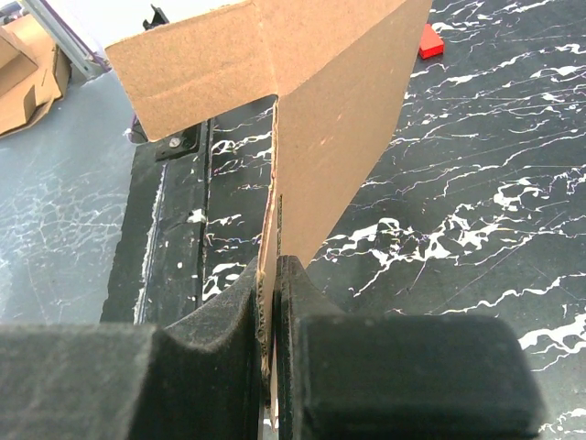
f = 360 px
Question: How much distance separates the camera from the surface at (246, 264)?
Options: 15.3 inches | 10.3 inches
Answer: 15.3 inches

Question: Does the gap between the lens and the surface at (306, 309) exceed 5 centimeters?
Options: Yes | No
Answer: Yes

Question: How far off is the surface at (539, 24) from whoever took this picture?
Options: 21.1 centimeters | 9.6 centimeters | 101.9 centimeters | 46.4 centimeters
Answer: 46.4 centimeters

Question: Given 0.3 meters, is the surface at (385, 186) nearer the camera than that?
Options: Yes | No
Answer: No

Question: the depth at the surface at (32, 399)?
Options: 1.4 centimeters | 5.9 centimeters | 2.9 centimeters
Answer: 2.9 centimeters

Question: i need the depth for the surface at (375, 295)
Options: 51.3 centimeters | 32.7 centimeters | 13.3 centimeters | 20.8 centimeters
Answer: 32.7 centimeters

